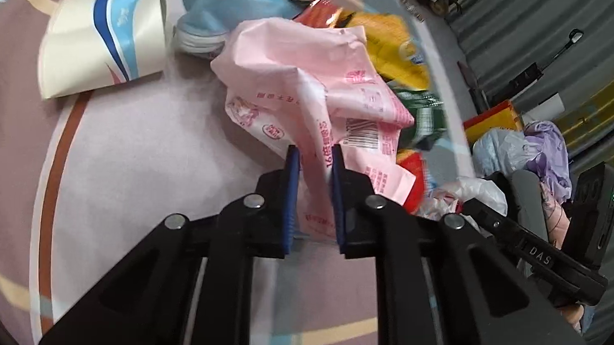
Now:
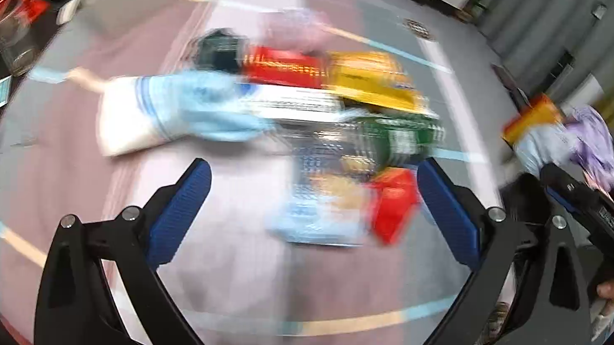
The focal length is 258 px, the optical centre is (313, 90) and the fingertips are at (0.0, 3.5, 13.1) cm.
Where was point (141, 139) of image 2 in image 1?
[90, 74]
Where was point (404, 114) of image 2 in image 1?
[410, 89]
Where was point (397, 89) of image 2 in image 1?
[405, 60]
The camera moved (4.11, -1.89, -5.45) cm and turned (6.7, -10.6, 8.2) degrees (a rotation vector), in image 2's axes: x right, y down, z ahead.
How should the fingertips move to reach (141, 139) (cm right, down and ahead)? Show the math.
Match in image 1: (90, 74)
Lens distortion: too large to triangulate
Estimated depth ≈ 18.4 cm
Right of the camera ≈ -14.9 cm
Down from the camera ≈ 4.3 cm
Offset = (right, down, depth) - fingertips = (-14.9, 4.3, 18.4) - (0.0, 3.5, 13.1) = (-14.9, 0.8, 5.3) cm
Would closing now pinch that exact spot? no
